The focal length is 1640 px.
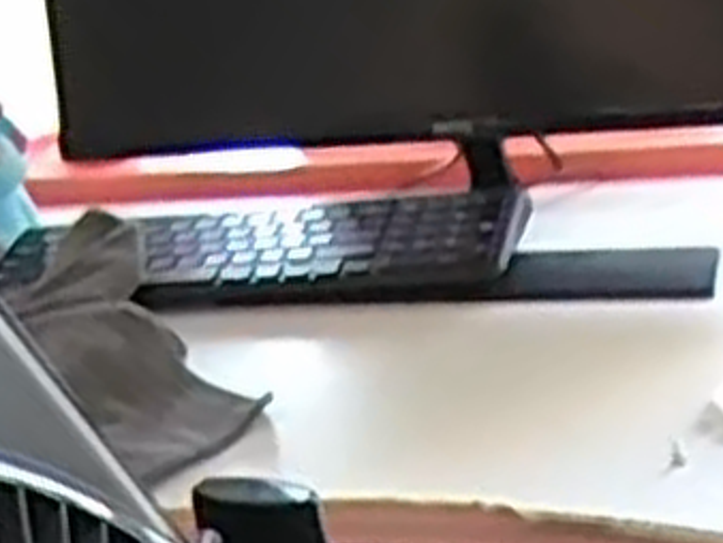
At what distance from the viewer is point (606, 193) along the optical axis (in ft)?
3.863

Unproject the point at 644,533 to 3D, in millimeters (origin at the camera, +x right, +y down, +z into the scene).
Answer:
(133, 123, 764)

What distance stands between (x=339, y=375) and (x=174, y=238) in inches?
8.69

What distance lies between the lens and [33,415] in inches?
19.10

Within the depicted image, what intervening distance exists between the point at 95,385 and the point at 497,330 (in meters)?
0.233

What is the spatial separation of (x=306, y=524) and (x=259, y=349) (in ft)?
1.522

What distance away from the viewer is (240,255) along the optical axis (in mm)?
1078

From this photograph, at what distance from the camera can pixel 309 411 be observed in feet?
3.177

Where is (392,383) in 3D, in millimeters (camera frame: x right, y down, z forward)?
(18, 65, 951)

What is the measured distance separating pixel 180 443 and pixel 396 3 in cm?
46.2

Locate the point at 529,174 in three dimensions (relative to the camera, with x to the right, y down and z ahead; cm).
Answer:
(12.1, -7.0, 117.6)

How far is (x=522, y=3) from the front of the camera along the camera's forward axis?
1.191 meters

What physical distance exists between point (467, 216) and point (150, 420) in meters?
0.256

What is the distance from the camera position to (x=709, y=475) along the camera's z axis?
0.797 meters

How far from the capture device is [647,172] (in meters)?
1.212

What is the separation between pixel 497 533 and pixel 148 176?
1.921ft

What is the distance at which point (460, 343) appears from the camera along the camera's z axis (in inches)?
37.79

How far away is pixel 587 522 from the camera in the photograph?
0.775 meters
